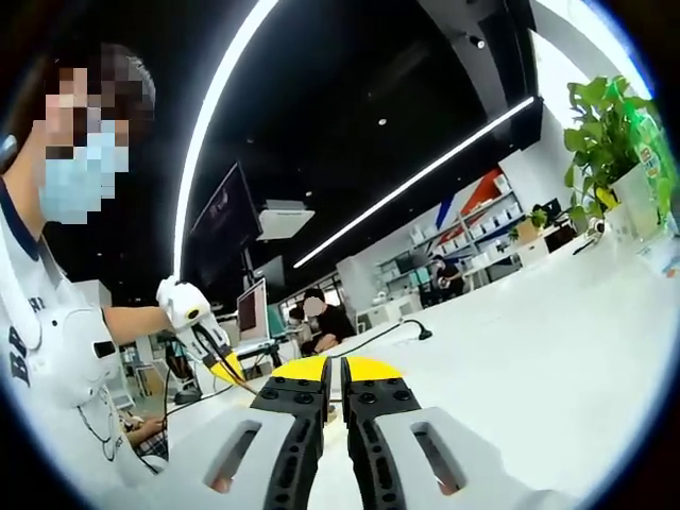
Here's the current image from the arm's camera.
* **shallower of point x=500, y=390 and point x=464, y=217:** Point x=500, y=390
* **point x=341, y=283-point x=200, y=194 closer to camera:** Point x=200, y=194
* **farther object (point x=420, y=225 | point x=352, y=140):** Point x=420, y=225
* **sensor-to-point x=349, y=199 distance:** 4.04 m
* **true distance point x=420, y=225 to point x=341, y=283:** 2.50 m
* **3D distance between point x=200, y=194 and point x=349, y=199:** 2.56 m
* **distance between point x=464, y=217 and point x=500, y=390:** 4.99 m
